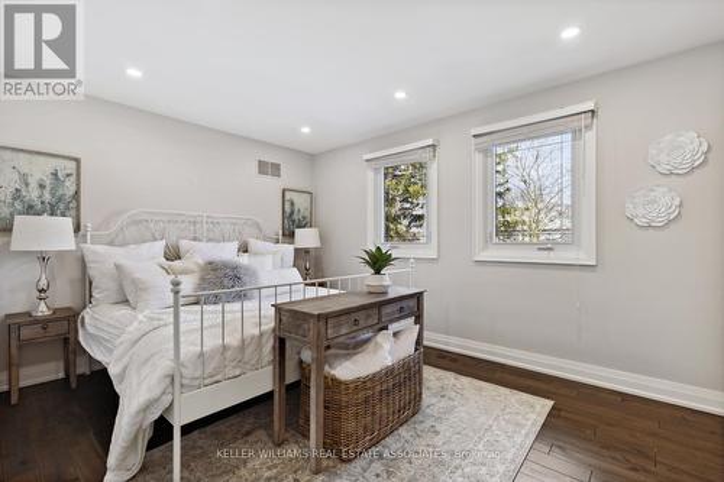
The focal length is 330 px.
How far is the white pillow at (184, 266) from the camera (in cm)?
276.6
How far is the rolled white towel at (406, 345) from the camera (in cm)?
219.1
